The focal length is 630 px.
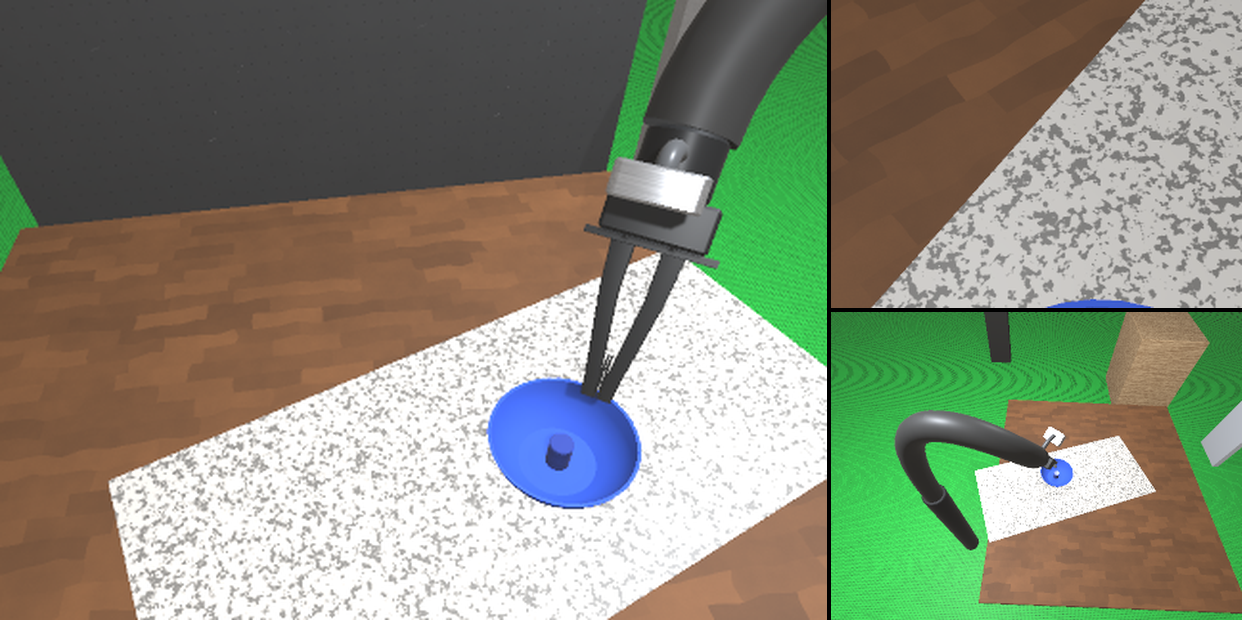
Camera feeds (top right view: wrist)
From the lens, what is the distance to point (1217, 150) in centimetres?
32.4

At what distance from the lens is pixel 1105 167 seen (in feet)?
1.054

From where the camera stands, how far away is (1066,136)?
33.4 centimetres

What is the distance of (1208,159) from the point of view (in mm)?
321

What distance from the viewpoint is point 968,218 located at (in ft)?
1.007

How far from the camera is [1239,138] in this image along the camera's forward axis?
1.077ft

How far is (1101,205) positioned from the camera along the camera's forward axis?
1.011 ft

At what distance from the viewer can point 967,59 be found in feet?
1.217

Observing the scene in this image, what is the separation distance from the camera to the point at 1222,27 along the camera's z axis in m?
0.378
